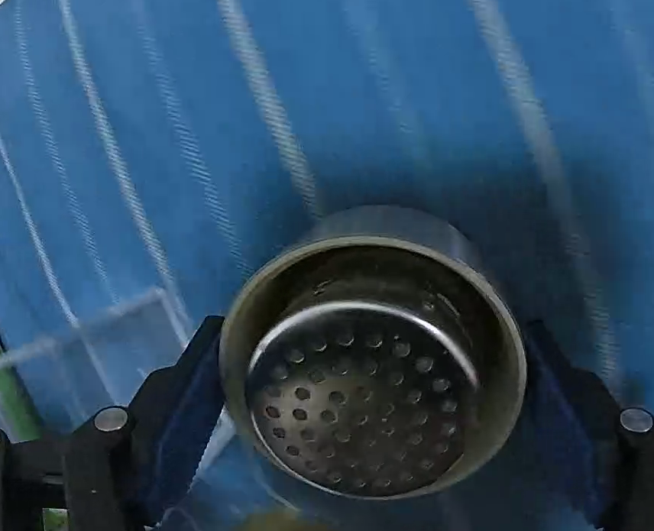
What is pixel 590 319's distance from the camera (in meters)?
0.106

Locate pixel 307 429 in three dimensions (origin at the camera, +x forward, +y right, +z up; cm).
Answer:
(9.2, -0.4, -3.4)

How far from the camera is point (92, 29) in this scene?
12.6 cm

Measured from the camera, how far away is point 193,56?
4.66 inches

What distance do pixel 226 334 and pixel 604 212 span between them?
9.1cm

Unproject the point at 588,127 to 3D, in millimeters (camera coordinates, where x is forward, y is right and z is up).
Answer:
(93, 61, 31)

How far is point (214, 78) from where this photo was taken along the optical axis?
118 mm

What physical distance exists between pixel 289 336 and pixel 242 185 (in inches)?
2.15

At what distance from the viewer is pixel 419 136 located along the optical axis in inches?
4.19

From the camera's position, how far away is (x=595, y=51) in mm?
87

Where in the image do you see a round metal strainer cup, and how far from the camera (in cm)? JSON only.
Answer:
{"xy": [377, 370], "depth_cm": 8.4}

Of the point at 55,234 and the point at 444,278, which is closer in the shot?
the point at 444,278

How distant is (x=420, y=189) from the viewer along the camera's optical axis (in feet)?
0.362

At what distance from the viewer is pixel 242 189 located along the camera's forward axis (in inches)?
4.92

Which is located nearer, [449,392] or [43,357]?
[449,392]

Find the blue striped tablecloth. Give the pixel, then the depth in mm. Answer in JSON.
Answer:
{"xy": [377, 27], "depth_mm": 102}

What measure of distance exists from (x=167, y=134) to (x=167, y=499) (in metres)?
0.097

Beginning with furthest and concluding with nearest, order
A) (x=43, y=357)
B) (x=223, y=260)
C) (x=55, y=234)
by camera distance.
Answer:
(x=43, y=357), (x=55, y=234), (x=223, y=260)

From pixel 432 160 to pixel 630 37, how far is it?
58mm
